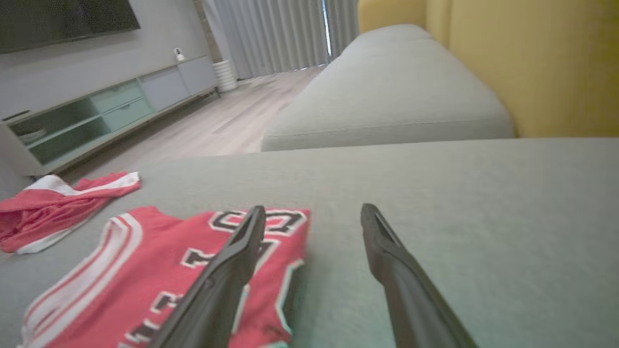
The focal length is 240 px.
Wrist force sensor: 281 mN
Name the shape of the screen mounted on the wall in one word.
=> Rectangular
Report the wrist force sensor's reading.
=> 281 mN
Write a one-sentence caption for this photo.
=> A gripper hovers over red and white clothing on a grey sofa in a living room.
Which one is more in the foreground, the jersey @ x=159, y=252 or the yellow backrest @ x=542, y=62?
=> the jersey
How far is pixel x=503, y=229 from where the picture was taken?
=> 171 mm
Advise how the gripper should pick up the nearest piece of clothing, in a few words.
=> Pinch a raised fold and lift gently.
